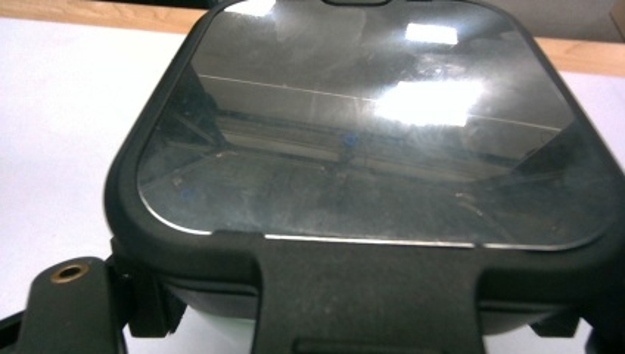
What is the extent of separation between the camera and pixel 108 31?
26.3cm

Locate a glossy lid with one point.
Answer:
(369, 139)

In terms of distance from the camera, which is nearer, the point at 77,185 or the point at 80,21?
the point at 77,185

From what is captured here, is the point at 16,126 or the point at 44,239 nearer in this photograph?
the point at 44,239

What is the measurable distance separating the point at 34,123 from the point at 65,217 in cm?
8.6

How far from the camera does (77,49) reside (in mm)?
248

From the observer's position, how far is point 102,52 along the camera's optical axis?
0.24 m

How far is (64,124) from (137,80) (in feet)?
0.17

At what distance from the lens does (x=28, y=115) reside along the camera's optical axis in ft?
0.66

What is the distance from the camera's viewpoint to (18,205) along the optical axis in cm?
16.0

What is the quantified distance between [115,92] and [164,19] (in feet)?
0.46

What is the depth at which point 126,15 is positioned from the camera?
1.054ft

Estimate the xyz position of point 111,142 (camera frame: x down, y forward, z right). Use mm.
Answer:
(-20, 184, -116)

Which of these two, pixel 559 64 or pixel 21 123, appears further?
pixel 559 64

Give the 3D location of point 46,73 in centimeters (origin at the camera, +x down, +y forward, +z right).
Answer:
(-7.5, 23.1, -19.2)

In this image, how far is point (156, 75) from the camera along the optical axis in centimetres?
22.2

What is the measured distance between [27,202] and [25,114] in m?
0.08

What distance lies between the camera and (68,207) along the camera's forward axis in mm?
158

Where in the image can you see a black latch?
[361, 294]
